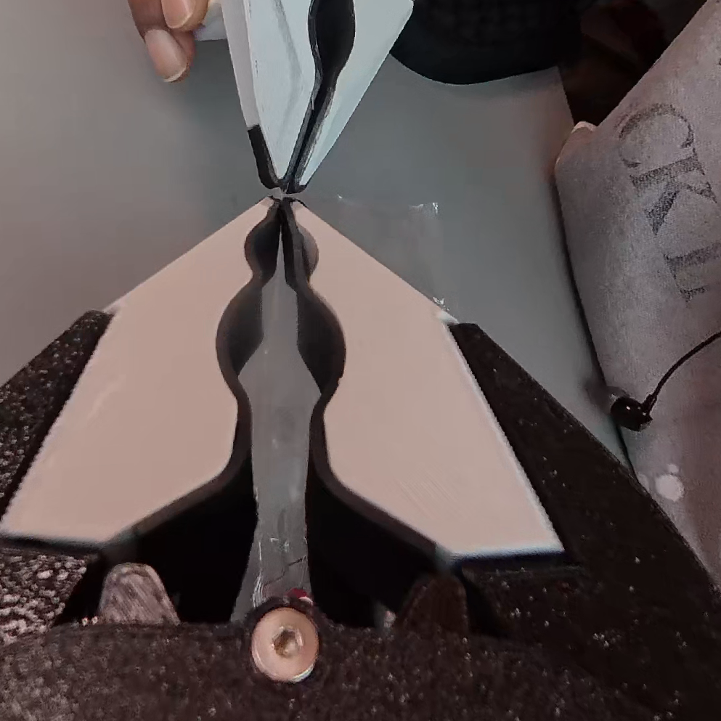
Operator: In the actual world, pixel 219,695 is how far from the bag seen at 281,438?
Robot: around 13.7 centimeters
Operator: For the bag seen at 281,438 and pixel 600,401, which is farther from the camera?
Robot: pixel 600,401
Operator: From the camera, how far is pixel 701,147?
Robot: around 26.8 centimeters
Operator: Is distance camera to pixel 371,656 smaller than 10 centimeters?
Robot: yes
